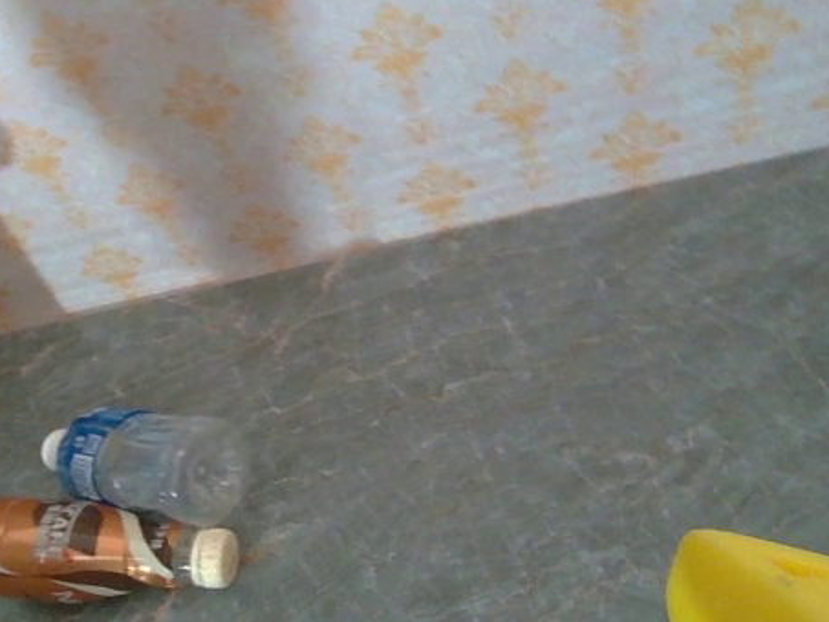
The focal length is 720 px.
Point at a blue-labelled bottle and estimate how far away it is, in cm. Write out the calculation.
Location: (180, 467)
Edge pixels: (134, 509), (157, 415)
Size in pixels = sqrt((157 - 134)^2 + (509 - 415)^2) = 97 px
Actual size: about 5.7 cm
Distance = focal length * actual size / size in pixels = 720 * 5.7 / 97 = 42.3 cm
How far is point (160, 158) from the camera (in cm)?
54.2
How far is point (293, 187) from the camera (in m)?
0.553
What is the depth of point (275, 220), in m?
0.576
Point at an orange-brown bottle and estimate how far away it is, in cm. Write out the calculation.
Location: (41, 549)
Edge pixels: (95, 599), (101, 506)
Size in pixels = sqrt((101 - 95)^2 + (599 - 506)^2) = 93 px
Actual size: about 5.2 cm
Distance = focal length * actual size / size in pixels = 720 * 5.2 / 93 = 40.3 cm
